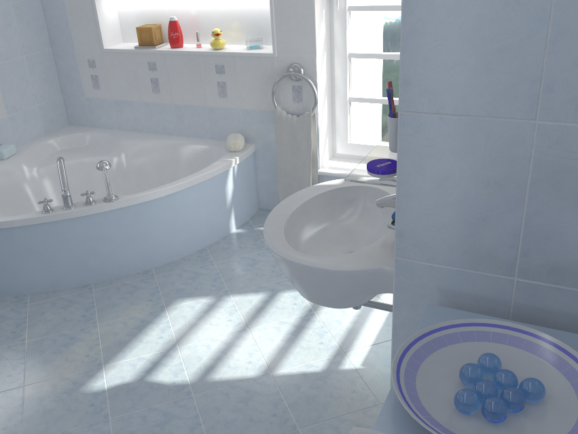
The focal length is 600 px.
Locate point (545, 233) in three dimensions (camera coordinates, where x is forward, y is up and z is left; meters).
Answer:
(1.18, -0.03, -0.50)

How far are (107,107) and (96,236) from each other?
136 cm

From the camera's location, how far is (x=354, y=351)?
8.57 feet

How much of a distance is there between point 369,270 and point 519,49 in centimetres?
72

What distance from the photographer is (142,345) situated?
2.72 m

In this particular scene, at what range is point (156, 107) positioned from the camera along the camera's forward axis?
13.0 ft

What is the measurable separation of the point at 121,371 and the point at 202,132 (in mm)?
1811

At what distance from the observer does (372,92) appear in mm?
3514

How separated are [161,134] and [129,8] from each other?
0.84m

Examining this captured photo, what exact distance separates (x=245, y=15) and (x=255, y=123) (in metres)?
0.64

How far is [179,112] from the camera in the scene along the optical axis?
390cm

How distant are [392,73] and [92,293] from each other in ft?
6.68

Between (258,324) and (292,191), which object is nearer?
(258,324)

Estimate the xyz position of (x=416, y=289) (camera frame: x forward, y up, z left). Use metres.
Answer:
(1.36, -0.16, -0.29)

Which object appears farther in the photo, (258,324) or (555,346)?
(258,324)

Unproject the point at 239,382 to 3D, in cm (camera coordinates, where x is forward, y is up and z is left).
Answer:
(247, -68, 20)

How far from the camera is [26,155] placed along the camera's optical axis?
153 inches

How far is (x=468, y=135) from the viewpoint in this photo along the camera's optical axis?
1168 mm

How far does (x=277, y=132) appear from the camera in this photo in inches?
141

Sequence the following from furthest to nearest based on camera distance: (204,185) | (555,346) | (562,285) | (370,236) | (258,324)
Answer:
(204,185) > (258,324) > (370,236) > (562,285) > (555,346)

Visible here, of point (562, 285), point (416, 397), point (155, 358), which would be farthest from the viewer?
point (155, 358)

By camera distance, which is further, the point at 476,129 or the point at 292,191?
the point at 292,191

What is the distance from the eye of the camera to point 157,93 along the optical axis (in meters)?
3.92
